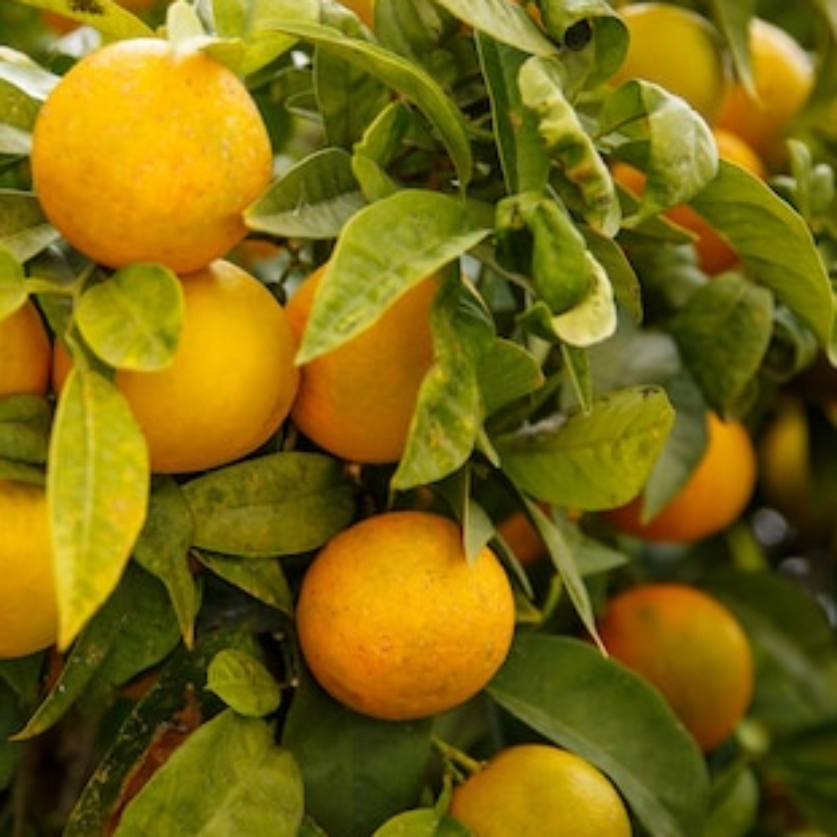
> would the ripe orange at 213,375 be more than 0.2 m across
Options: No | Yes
No
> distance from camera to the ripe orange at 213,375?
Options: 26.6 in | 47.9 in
26.6 in
